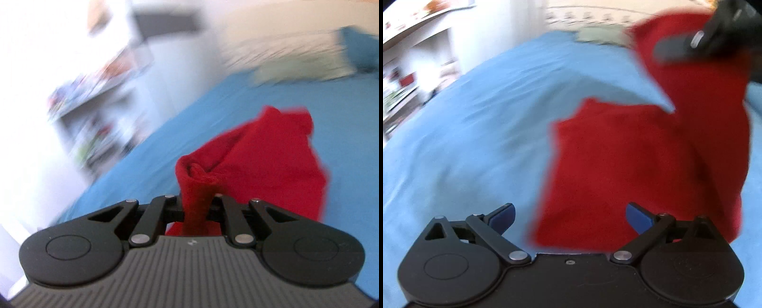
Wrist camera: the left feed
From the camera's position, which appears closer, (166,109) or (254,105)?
(254,105)

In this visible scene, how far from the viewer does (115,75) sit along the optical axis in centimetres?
98.9

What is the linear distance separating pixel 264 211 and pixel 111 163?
3.801 ft

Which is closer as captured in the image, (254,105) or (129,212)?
(129,212)

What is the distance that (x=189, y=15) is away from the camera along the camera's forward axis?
1203 mm

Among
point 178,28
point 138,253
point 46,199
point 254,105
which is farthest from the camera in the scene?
point 178,28

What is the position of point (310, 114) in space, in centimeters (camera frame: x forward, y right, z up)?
(48.1, 39.4, 11.7)

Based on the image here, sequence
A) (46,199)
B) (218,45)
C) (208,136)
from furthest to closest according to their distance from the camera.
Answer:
(218,45) > (46,199) > (208,136)

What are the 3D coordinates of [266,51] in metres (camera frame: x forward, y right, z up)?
(1.124, 0.567, 0.761)

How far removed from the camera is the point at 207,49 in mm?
1429

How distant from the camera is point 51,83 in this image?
790 millimetres

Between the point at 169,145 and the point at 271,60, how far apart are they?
872 millimetres

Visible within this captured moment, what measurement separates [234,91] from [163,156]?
1.946ft

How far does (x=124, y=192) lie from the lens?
443 mm

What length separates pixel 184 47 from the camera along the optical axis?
1186 millimetres

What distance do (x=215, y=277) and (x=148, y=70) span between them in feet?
3.58

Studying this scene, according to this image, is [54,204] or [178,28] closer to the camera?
[54,204]

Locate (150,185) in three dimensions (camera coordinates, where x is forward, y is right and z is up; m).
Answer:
(0.442, -0.111, -0.094)

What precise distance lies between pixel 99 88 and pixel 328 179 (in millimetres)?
1258

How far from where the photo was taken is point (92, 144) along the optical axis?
1023 mm

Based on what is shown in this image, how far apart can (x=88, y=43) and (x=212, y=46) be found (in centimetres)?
112.6

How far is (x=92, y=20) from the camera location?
77.9 centimetres

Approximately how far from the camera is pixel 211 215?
0.10m
